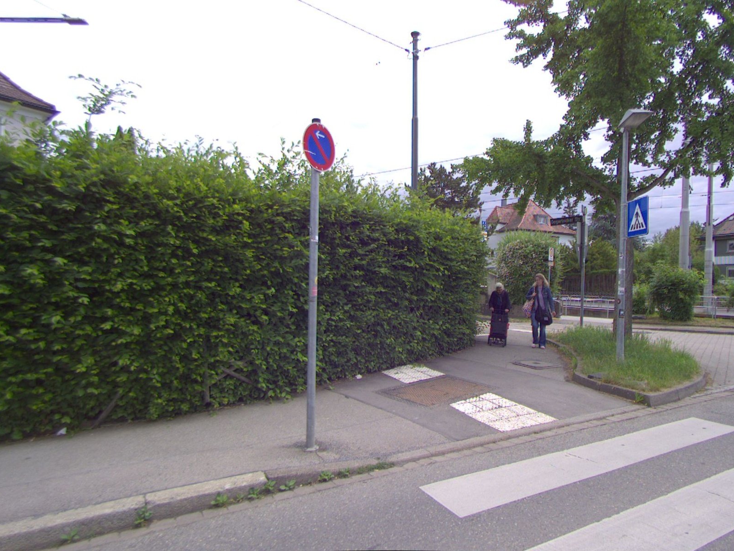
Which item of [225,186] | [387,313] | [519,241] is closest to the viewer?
[225,186]

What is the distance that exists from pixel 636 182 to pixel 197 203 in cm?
921

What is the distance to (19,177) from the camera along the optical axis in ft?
14.4

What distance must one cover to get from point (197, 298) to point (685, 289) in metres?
18.8

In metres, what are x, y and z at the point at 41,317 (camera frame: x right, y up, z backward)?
(-2.96, -0.36, -4.29)

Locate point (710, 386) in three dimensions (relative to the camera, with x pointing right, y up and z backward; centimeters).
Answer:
(537, -167, -677)

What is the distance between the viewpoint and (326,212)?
623cm

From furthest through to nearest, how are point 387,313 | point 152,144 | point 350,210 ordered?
point 387,313
point 350,210
point 152,144

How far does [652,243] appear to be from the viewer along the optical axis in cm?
5129

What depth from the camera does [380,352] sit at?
7.18 m

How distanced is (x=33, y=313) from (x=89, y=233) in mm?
844

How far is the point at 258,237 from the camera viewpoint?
5515 mm

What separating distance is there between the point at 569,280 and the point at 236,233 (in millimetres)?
42757

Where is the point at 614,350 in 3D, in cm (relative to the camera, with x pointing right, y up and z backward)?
(425, -124, -753)

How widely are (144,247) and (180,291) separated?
0.56 m

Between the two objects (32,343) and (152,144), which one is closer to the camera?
(32,343)

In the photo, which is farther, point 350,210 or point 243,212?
point 350,210

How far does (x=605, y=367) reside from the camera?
6.61 metres

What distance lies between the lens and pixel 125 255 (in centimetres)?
466

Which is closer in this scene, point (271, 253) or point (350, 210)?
point (271, 253)

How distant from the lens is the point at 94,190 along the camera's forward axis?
4.51 meters

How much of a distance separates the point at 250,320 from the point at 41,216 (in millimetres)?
2243

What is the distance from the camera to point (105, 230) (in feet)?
14.9
